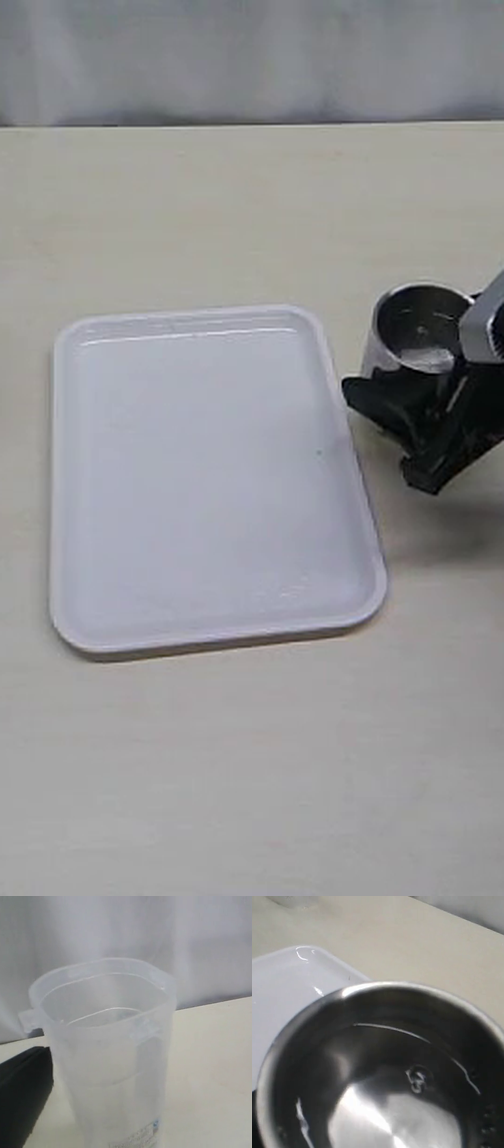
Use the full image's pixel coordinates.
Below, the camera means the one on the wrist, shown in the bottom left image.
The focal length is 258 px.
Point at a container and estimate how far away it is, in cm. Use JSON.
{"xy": [106, 1053], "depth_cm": 12.4}
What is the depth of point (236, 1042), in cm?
36.8
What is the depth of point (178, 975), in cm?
40.2
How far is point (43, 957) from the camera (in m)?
0.315
